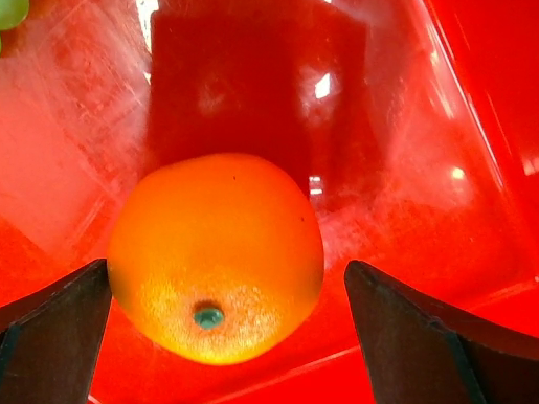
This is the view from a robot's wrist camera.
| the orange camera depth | 120 millimetres |
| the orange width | 71 millimetres |
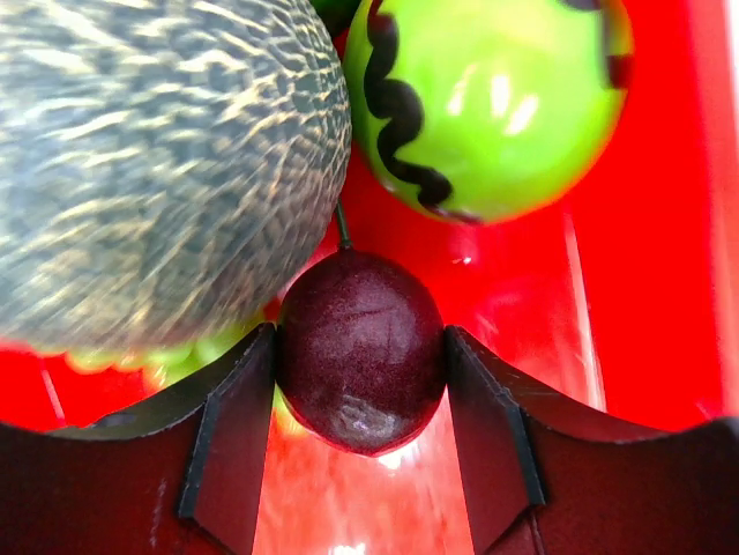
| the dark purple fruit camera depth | 125 millimetres |
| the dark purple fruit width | 49 millimetres |
